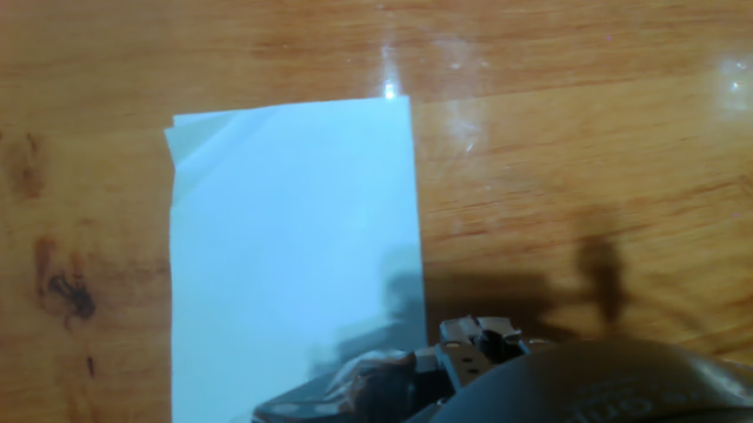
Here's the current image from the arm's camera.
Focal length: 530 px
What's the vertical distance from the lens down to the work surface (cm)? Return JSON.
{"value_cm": 32.9}

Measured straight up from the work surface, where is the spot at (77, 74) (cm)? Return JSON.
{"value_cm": 0.0}

